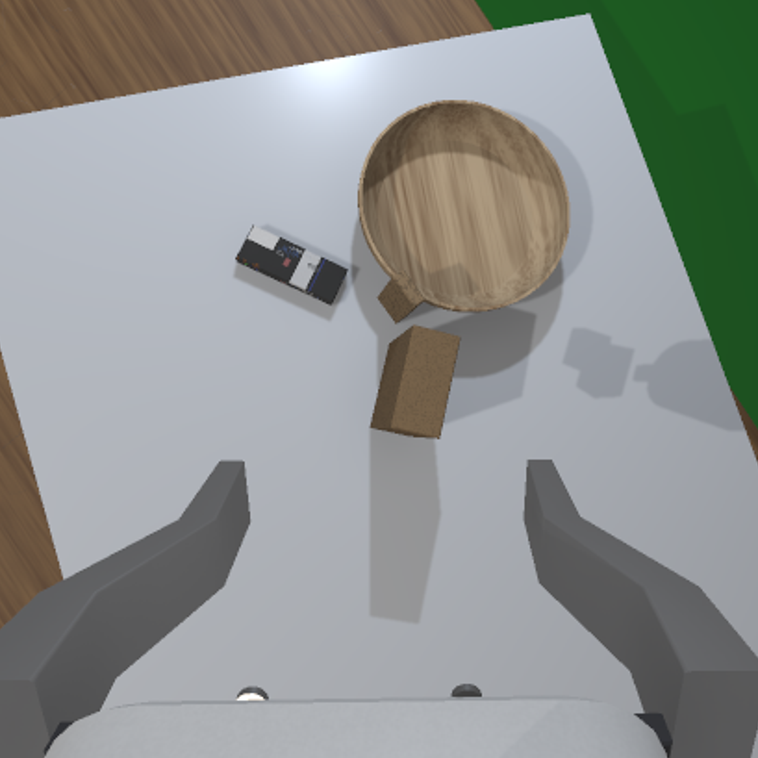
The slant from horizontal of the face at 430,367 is 0°.
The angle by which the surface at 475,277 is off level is 0°.
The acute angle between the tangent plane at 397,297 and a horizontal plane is 89°.
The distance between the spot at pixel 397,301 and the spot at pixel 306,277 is 62 millimeters.
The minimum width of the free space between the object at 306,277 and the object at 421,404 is 44 millimeters.
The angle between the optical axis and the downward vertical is 9°.
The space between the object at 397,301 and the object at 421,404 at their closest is 14 millimeters.
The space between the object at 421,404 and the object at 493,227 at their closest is 25 millimeters.
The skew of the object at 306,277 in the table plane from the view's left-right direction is 24°.
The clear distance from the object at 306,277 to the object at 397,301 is 24 millimeters.
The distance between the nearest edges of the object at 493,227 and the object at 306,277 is 19 millimeters.
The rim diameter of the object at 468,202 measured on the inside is 135 millimeters.
